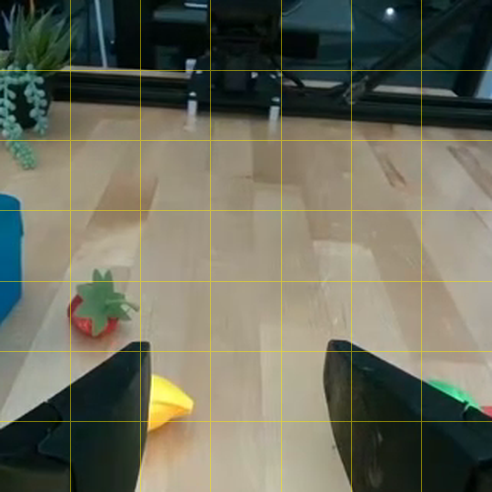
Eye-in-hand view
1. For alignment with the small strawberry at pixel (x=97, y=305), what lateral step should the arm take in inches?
2.6 left
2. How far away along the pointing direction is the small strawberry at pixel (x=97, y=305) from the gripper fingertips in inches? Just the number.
6.9
